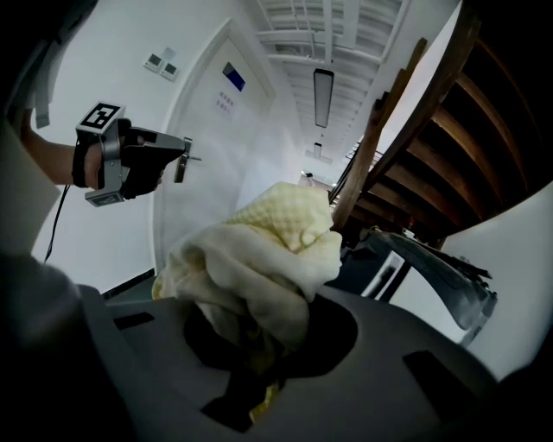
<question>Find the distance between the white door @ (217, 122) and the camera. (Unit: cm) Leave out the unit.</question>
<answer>85.0</answer>
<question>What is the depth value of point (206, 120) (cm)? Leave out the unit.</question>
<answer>76.1</answer>
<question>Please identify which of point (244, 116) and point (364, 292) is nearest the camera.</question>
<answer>point (364, 292)</answer>
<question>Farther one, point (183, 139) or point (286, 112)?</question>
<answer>point (286, 112)</answer>
